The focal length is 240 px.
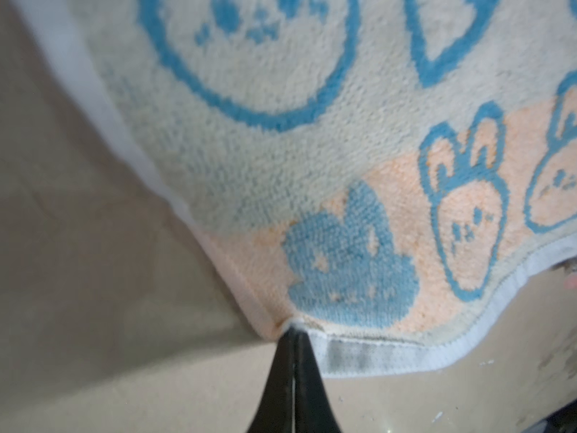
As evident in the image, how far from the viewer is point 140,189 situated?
0.07 m

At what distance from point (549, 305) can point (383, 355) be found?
13.3cm

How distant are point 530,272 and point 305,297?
4.93 inches

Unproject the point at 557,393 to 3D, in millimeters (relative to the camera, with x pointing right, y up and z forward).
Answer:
(248, -151, 218)

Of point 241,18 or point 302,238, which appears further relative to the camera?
point 302,238

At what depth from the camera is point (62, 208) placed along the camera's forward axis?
0.07 m

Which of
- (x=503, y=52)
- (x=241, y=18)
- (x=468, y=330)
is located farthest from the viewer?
(x=468, y=330)

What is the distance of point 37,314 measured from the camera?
7.4 centimetres

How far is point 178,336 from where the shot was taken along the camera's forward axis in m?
0.09

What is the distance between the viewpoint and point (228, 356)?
0.326ft

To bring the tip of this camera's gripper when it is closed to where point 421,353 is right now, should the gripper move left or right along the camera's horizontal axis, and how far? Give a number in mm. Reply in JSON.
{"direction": "right", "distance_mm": 65}

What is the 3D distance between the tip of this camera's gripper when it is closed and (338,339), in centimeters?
2.1

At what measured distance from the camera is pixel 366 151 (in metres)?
0.07

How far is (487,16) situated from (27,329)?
15.9cm

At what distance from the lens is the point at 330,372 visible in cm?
10.9

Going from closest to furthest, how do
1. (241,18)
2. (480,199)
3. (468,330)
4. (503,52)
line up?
(241,18), (503,52), (480,199), (468,330)

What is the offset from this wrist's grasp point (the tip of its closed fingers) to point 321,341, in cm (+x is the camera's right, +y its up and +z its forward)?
(1.1, 0.0, 0.7)

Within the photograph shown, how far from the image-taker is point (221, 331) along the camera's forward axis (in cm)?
9.4

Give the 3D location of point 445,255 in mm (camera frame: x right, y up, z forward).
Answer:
(66, -15, 100)

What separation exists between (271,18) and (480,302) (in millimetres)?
148

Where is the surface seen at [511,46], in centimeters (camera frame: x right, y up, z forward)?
(7.0, 5.0, 7.2)

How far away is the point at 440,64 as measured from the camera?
67 mm

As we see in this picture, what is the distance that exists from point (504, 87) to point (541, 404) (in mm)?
291

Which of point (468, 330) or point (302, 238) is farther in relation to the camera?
point (468, 330)

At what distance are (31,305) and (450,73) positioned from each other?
0.451 feet

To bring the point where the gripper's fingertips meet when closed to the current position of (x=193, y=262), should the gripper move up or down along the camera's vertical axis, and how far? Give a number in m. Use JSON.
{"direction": "up", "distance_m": 0.034}

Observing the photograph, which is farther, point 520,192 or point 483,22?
point 520,192
